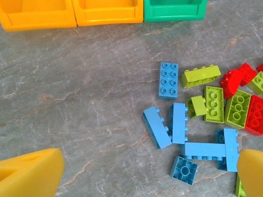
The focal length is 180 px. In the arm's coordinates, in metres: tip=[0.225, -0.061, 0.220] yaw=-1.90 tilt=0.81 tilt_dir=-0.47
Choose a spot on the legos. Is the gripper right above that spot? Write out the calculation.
Legos: pixel (215, 102)
Going straight down, the gripper lands at: (132, 157)
Offset right in the image ≈ 0.143 m
Offset up in the image ≈ 0.091 m
Image right, in the arm's axes = (cos(yaw), sin(yaw)) = (cos(-1.90), sin(-1.90)) = (-0.323, -0.946)
Image up, in the arm's axes = (-sin(yaw), cos(yaw)) = (0.946, -0.323)
Move = offset right × image right + offset up × image up = 0.143 × (-0.323, -0.946) + 0.091 × (0.946, -0.323) = (0.040, -0.165) m
New position = tip + move = (0.225, -0.061) + (0.040, -0.165) = (0.265, -0.226) m
Length of the move = √(0.040² + (-0.165)²) = 0.170 m
Lined up (within 0.02 m)? 0.170 ≥ 0.02, so no
